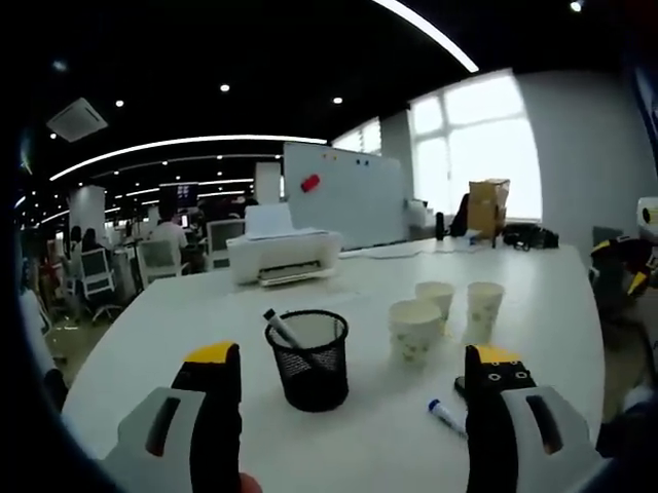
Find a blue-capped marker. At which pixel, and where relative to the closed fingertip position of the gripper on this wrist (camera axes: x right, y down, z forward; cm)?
(444, 415), offset (10.5, 12.8, 3.6)

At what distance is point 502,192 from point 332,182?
1.235 m

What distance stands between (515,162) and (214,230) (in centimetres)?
315.8

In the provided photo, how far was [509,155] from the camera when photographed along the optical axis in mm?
1675

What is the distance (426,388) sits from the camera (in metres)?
0.217

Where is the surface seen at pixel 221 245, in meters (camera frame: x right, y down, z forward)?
(-1.270, -0.013, 1.915)

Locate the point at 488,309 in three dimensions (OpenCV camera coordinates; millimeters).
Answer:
(233, 103, 294)

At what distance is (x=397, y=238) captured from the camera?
5.066ft

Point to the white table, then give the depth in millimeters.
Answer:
(185, 318), 397 millimeters

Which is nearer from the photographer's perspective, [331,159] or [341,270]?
[341,270]

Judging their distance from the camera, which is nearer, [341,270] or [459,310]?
[459,310]

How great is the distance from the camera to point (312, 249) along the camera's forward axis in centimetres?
79.7

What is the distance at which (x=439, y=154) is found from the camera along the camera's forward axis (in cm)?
247.8

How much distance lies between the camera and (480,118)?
1830mm

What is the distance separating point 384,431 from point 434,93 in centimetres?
328.3

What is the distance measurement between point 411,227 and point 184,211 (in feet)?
9.819

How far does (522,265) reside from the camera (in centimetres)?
68.5

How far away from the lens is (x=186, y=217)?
2366 mm

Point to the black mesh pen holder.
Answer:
(308, 359)

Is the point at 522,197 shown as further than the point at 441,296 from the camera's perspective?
Yes
